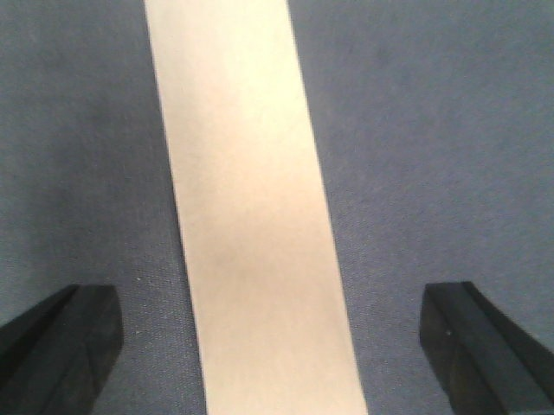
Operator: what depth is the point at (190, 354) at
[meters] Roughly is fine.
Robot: Its depth is about 0.29 m.
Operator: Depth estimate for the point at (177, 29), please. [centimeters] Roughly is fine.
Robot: 20 cm from the camera.
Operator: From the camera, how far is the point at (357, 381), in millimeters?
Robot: Its depth is about 170 mm.
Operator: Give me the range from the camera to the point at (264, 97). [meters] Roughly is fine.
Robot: Roughly 0.19 m from the viewpoint.
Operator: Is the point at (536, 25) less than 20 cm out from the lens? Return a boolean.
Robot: False
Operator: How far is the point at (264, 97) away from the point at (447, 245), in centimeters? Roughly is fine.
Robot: Straight line: 20 cm.
